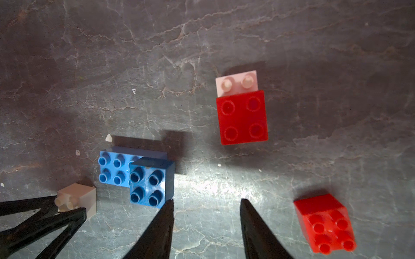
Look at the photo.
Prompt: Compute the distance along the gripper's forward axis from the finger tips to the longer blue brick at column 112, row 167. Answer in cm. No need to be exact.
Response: 5 cm

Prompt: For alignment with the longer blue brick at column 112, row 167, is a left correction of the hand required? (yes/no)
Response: yes

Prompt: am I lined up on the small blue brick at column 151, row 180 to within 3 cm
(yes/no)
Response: no

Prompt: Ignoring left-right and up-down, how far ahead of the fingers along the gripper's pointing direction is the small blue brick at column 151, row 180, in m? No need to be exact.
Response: 0.02 m

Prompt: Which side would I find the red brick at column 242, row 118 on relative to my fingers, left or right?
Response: right

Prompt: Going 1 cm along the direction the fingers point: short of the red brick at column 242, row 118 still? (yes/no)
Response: yes

